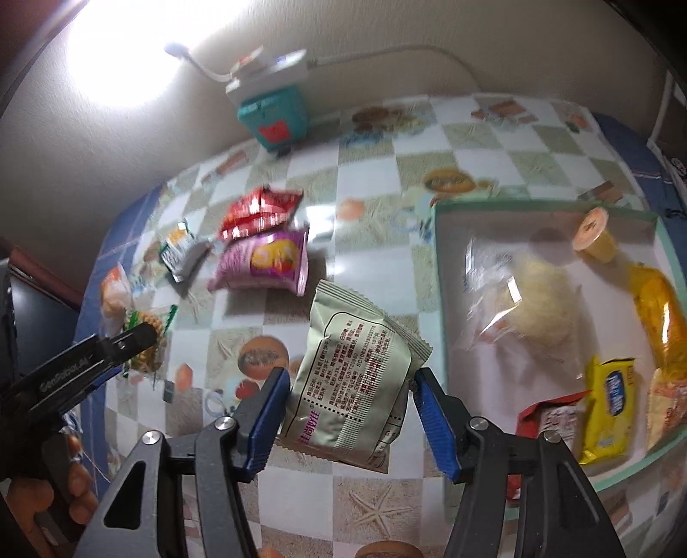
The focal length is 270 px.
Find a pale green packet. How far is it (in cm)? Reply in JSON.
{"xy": [347, 401], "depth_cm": 10.3}
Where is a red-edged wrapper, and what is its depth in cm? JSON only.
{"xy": [261, 210], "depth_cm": 22.8}
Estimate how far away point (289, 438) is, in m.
0.100
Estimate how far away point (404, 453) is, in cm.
16.3
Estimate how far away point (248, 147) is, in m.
0.366
